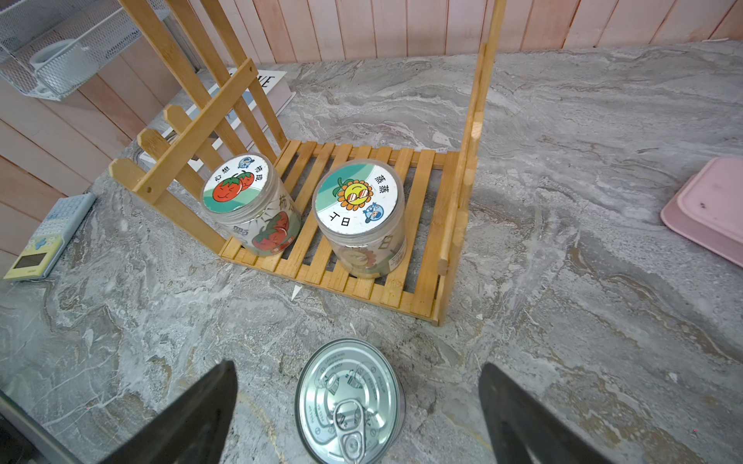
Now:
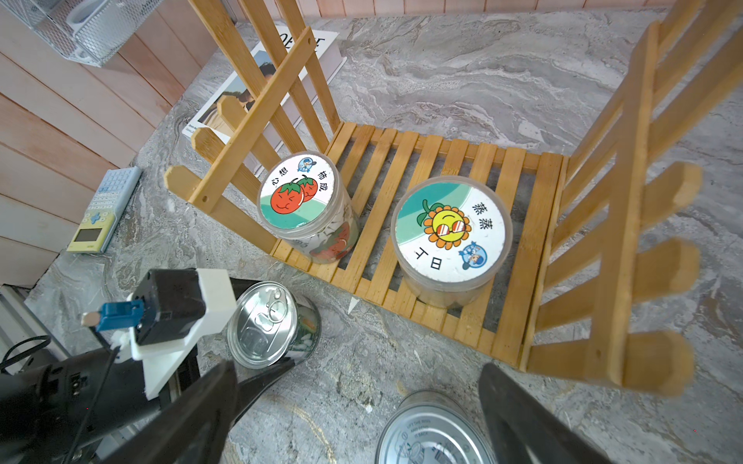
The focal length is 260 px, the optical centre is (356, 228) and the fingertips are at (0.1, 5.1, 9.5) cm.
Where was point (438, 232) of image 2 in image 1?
[348, 199]
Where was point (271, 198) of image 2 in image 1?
[213, 191]
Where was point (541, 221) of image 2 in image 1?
[446, 201]
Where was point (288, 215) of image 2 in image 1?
[227, 202]
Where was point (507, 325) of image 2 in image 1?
[422, 285]
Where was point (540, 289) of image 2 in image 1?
[442, 249]
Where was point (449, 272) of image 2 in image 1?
[354, 226]
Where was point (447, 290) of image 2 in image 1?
[357, 245]
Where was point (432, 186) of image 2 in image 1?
[346, 167]
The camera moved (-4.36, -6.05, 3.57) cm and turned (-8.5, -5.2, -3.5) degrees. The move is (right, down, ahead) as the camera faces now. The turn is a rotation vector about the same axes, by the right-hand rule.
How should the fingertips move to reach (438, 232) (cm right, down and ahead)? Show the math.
Match in image 1: (348, 199)
Lens distortion: small
Corrected for the turn = (348, 199) rotated by (8.5, 5.2, 3.5) degrees = (375, 159)
Disparity in y = 159 - 232 = -73 px
Pixels from centre = 159 - 228 = -69 px
Depth = (focal length × move down - pixels from centre × move ahead) / disparity = (260 × (-6.05) - (-69) × 3.57) / (-73) = (-1573 - (-246.33)) / (-73) = -1326.67 / (-73) = 18.2 cm
Right of the camera = (x - centre x) × depth / focal length = (438 - 356) × 18.2 / 260 = 5.7 cm
Down from the camera = (y - centre y) × depth / focal length = (232 - 228) × 18.2 / 260 = 0.3 cm
From the fingertips = (right, down, depth) - fingertips = (5.7, 0.3, 18.2) - (0.1, 5.1, 9.5) = (5.6, -4.8, 8.7) cm
Between the fingers? no
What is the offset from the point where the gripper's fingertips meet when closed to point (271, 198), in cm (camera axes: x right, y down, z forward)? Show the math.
Match in image 1: (213, 191)
Lens distortion: small
Corrected for the turn = (213, 191) rotated by (8.5, 5.2, 3.5) degrees = (242, 145)
Disparity in y = 145 - 198 = -53 px
Pixels from centre = 145 - 228 = -83 px
Depth = (focal length × move down - pixels from centre × move ahead) / disparity = (260 × (-6.05) - (-83) × 3.57) / (-53) = (-1573 - (-296.31)) / (-53) = -1276.69 / (-53) = 24.1 cm
Right of the camera ≈ -7.8 cm
Down from the camera ≈ -2.6 cm
From the fingertips = (right, down, depth) - fingertips = (-7.8, -2.6, 24.1) - (0.1, 5.1, 9.5) = (-7.9, -7.7, 14.6) cm
Between the fingers? no
